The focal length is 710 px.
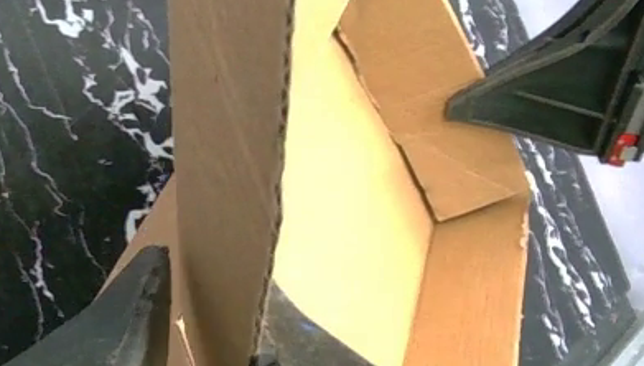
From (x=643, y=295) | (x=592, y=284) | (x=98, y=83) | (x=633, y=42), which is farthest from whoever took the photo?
(x=643, y=295)

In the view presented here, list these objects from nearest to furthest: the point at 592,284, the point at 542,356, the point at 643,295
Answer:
1. the point at 542,356
2. the point at 592,284
3. the point at 643,295

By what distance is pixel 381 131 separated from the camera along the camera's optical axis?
0.426 m

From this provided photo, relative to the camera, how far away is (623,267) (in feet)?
2.506

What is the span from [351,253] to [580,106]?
148mm

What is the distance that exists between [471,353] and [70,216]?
8.39 inches

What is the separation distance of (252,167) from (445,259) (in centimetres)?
36.0

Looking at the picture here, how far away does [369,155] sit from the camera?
0.406 meters

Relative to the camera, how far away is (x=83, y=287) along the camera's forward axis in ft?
1.014

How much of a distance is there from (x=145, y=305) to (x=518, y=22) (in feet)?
2.312

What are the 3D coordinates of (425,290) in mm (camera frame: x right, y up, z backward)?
(57, -62, -423)

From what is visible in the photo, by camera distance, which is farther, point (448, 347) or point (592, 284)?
point (592, 284)

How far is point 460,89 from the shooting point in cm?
41.7

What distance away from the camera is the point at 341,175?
369 mm

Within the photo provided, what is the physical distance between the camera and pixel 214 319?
4.43 inches

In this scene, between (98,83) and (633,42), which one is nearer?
(98,83)

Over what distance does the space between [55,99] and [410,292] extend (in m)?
0.221

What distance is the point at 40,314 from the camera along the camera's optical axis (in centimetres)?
29.1

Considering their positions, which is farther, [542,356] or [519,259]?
[542,356]

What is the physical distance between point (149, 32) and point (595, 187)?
54.6cm

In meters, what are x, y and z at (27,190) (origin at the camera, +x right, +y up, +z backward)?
(-0.131, -0.003, -0.302)

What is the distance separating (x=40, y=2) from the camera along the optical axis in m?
0.335

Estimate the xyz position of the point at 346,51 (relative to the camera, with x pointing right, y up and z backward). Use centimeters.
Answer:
(1.2, 7.3, -40.7)
